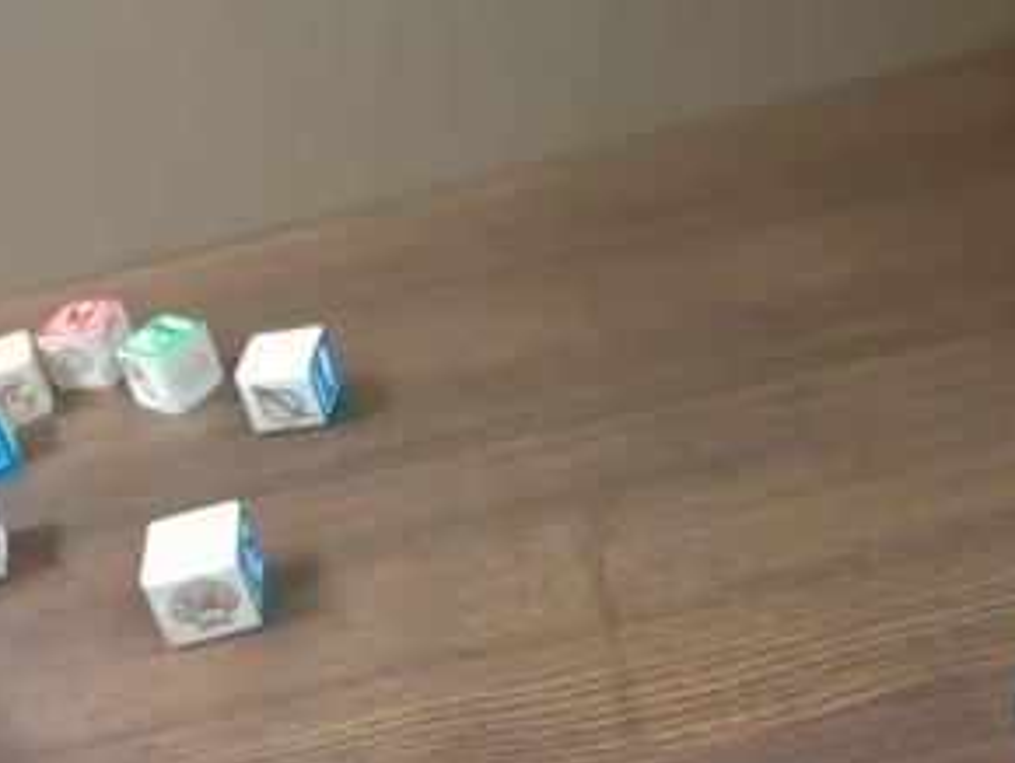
Operator: How wide is the blue-lettered cube located at (288, 369) where the fingers would close on it? Reply in plain English.
Robot: The physical width of the blue-lettered cube located at (288, 369) comes out to 3.8 cm.
